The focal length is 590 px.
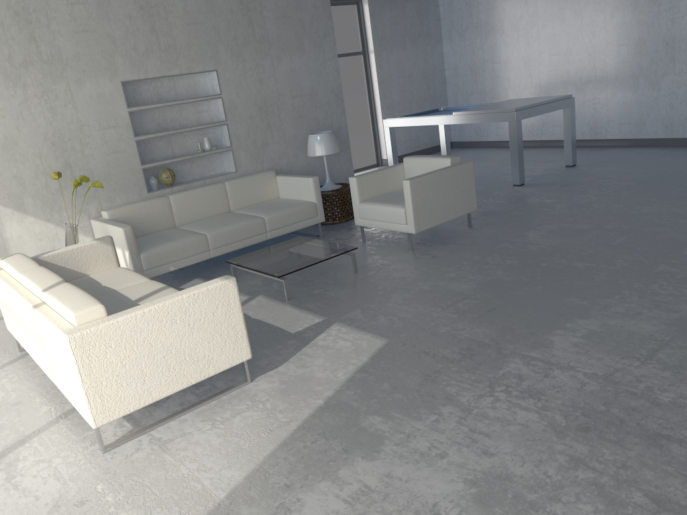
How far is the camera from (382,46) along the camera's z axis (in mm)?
9018

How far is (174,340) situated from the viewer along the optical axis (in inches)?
107

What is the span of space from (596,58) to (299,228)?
5.11m

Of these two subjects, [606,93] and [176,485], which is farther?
[606,93]

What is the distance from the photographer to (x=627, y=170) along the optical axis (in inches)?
260

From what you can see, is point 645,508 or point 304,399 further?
point 304,399

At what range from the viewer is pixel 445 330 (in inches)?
131

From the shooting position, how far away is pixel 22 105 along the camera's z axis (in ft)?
15.4

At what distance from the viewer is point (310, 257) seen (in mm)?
4442

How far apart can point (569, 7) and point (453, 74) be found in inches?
88.0

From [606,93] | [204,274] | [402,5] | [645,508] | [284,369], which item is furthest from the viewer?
[402,5]

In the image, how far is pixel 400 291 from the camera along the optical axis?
4037 mm

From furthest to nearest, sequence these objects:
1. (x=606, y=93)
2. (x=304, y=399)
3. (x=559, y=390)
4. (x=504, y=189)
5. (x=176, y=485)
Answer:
(x=606, y=93)
(x=504, y=189)
(x=304, y=399)
(x=559, y=390)
(x=176, y=485)

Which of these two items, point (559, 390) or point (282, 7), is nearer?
point (559, 390)

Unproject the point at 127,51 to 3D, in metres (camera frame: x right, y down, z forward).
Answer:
(-1.86, -1.78, 5.13)

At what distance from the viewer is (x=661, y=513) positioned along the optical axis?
1853mm

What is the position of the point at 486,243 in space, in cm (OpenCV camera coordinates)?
(115, -12, 480)

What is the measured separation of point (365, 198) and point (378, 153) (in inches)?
172

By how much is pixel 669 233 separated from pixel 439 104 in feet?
20.1

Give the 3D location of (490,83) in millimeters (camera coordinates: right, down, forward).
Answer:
(2313, -2735, 9345)

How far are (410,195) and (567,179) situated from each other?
2.79 metres

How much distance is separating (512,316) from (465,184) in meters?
1.95

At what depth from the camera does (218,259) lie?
5.52m
